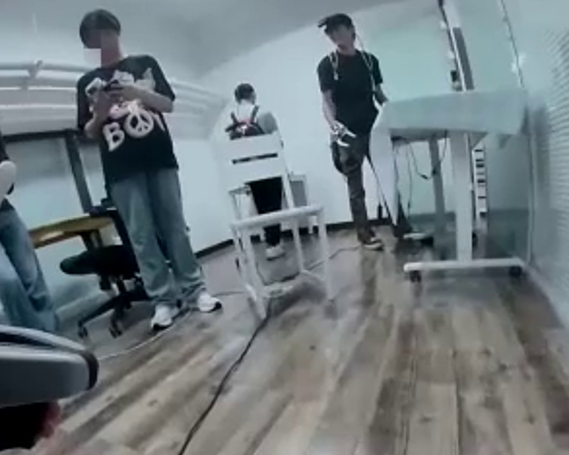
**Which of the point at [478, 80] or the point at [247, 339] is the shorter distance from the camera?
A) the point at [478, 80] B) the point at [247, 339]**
B

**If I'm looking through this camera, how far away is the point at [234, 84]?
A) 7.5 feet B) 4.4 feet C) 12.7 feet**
C

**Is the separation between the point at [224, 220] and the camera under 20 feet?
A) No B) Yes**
B

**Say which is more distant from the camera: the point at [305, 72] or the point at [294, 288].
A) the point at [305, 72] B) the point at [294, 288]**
A

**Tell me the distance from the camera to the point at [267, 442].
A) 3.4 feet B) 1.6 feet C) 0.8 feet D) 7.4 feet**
B

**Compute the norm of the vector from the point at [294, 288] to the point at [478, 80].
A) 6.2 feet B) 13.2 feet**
A

